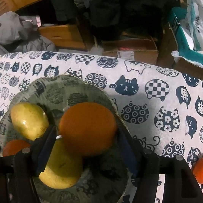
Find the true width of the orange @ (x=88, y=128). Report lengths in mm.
54 mm.
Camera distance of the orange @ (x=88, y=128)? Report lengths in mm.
100 mm.
